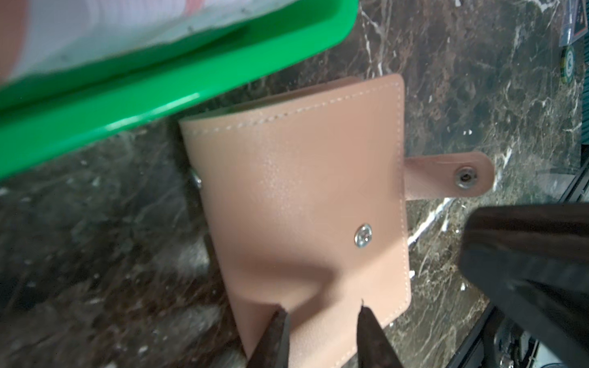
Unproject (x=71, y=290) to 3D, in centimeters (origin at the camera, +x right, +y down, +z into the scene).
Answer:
(-5.7, 2.6, 7.8)

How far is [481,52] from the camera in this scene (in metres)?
0.17

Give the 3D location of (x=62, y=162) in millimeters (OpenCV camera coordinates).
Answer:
(-56, -5, 72)

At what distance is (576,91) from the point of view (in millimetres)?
298

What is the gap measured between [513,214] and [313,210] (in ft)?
0.18

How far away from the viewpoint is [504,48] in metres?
0.19

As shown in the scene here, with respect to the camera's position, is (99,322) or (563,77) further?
(563,77)

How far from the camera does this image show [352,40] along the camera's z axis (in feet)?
0.37

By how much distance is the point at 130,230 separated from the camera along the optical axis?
82mm

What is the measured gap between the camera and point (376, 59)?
0.12 m

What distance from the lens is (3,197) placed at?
6.8cm

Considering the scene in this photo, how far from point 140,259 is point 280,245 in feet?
0.13

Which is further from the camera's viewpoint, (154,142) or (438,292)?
(438,292)

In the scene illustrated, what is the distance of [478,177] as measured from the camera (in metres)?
0.10

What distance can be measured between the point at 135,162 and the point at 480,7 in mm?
214

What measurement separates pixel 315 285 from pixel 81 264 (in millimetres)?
67

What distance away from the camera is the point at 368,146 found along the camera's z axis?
9.6cm

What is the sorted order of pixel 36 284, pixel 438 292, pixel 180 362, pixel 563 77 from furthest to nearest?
pixel 563 77 > pixel 438 292 > pixel 180 362 > pixel 36 284

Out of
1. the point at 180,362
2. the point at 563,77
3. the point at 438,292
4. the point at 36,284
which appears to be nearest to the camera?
the point at 36,284

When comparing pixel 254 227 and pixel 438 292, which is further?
pixel 438 292

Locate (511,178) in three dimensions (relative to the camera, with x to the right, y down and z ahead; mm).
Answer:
(190, -4, 221)

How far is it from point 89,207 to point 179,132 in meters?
0.03

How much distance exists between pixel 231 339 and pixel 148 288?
0.04m
